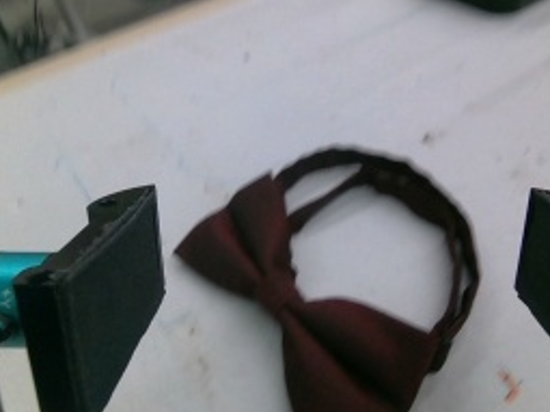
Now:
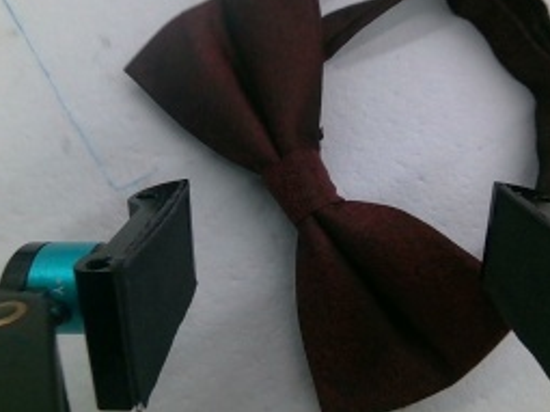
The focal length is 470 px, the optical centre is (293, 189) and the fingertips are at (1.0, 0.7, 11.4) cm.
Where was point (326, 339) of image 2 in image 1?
[304, 394]
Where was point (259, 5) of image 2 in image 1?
[247, 200]
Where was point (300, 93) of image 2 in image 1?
[274, 241]
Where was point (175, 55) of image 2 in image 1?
[202, 237]
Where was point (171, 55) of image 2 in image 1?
[200, 238]
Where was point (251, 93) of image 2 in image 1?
[246, 248]
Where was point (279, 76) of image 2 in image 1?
[260, 234]
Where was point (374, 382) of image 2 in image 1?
out of view
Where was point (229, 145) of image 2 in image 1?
[233, 279]
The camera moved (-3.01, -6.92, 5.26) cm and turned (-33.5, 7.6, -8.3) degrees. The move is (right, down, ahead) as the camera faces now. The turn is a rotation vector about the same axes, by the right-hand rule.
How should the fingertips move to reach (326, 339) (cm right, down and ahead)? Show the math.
In image 1: (304, 394)
Lens distortion: small
Without the rotation = (304, 394) rotated by (33.5, -7.6, 8.3) degrees = (233, 103)
Parallax in y = 103 - 339 = -236 px
Pixels from centre = 103 - 189 = -86 px
Depth = (focal length * move down - pixels from centre * move ahead) / parallax = (470 * (-6.92) - (-86) * 5.26) / (-236) = (-3252.4 - (-452.36)) / (-236) = -2800.04 / (-236) = 11.9 cm
Right of the camera = (x - centre x) * depth / focal length = (326 - 293) * 11.9 / 470 = 0.8 cm
Down from the camera = (y - centre y) * depth / focal length = (339 - 189) * 11.9 / 470 = 3.8 cm
From the fingertips = (right, down, depth) - fingertips = (0.8, 3.8, 11.9) - (1.0, 0.7, 11.4) = (-0.2, 3.1, 0.5) cm
Between the fingers? no
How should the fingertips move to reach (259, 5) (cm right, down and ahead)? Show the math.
In image 1: (247, 200)
Lens distortion: small
Without the rotation = (247, 200) rotated by (33.5, -7.6, 8.3) degrees = (188, -124)
Parallax in y = -124 - 5 = -129 px
Pixels from centre = -124 - 189 = -313 px
Depth = (focal length * move down - pixels from centre * move ahead) / parallax = (470 * (-6.92) - (-313) * 5.26) / (-129) = (-3252.4 - (-1646.38)) / (-129) = -1606.02 / (-129) = 12.4 cm
Right of the camera = (x - centre x) * depth / focal length = (259 - 293) * 12.4 / 470 = -0.9 cm
Down from the camera = (y - centre y) * depth / focal length = (5 - 189) * 12.4 / 470 = -4.9 cm
From the fingertips = (right, down, depth) - fingertips = (-0.9, -4.9, 12.4) - (1.0, 0.7, 11.4) = (-1.9, -5.6, 1.0) cm
Between the fingers? no
